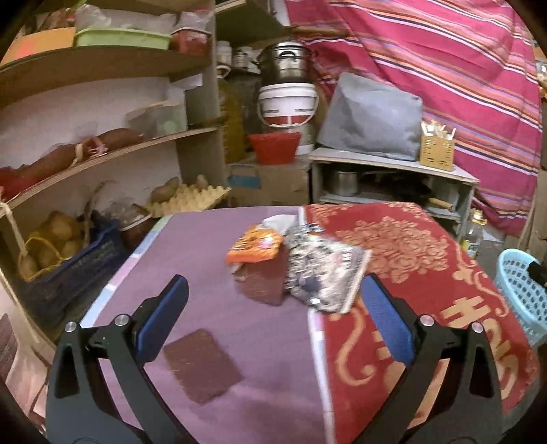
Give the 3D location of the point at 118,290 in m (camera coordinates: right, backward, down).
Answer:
(-0.275, -0.283, 0.129)

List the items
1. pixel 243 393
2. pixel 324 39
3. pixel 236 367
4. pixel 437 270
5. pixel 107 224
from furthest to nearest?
1. pixel 324 39
2. pixel 107 224
3. pixel 437 270
4. pixel 236 367
5. pixel 243 393

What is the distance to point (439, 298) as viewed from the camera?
22.3cm

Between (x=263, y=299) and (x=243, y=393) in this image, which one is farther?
(x=263, y=299)

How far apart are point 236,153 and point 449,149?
0.952 m

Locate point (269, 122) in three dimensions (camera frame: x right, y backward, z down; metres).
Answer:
(-0.022, -0.979, -0.476)

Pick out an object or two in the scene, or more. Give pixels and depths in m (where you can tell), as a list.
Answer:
- blue basket [521, 290]
- silver wrapper [323, 278]: 0.249 m

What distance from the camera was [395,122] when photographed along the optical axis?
70.0 cm

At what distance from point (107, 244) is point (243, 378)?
468mm

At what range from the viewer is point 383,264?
31.4 cm

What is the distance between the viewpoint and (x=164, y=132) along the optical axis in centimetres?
59.9

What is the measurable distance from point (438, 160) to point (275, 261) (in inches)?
31.86

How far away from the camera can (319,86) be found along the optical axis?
3.354ft

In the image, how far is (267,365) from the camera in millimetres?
186

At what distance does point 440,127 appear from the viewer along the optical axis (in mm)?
626

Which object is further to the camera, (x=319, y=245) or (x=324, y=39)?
(x=324, y=39)

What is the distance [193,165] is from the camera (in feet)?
2.917

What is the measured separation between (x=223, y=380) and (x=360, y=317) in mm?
178
